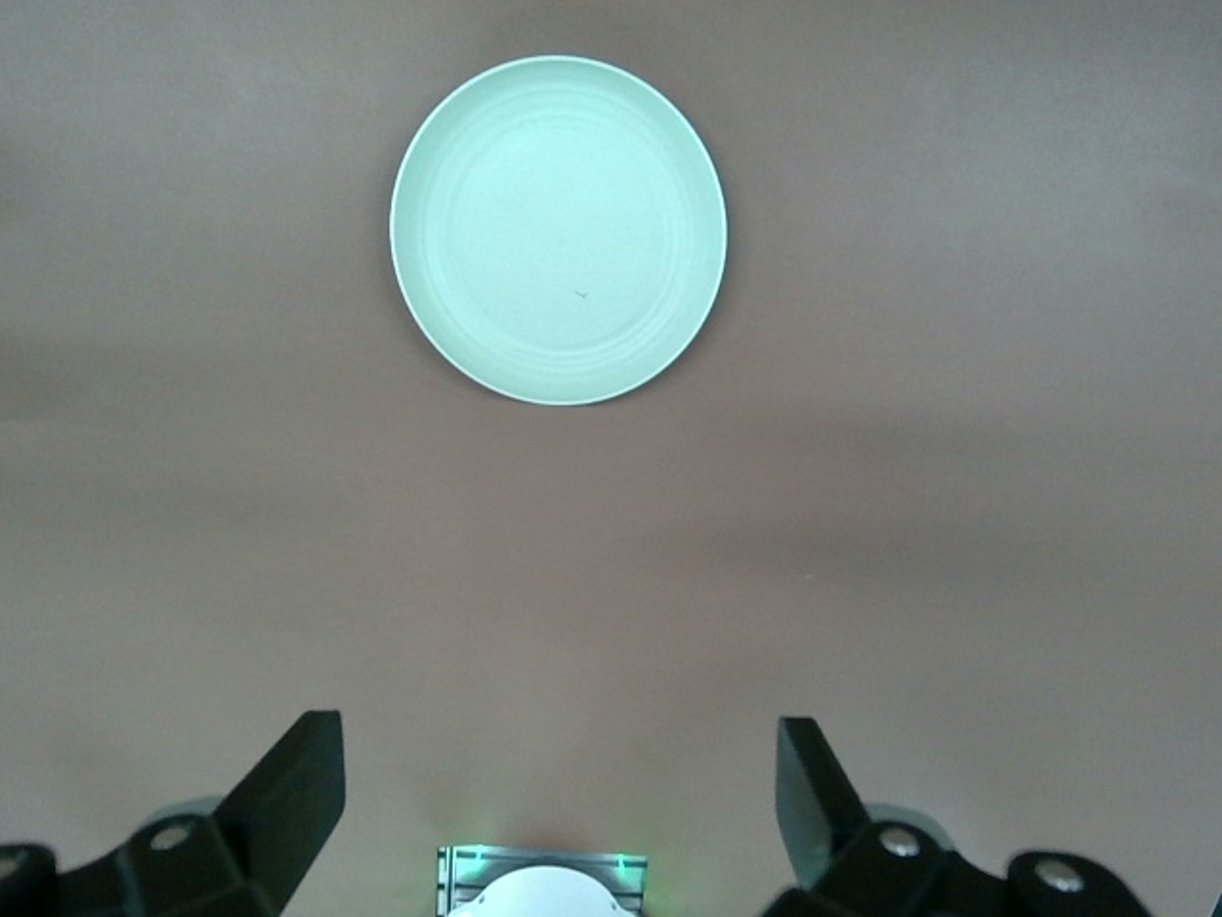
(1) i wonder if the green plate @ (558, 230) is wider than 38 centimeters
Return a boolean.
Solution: false
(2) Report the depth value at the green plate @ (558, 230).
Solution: about 0.51 meters
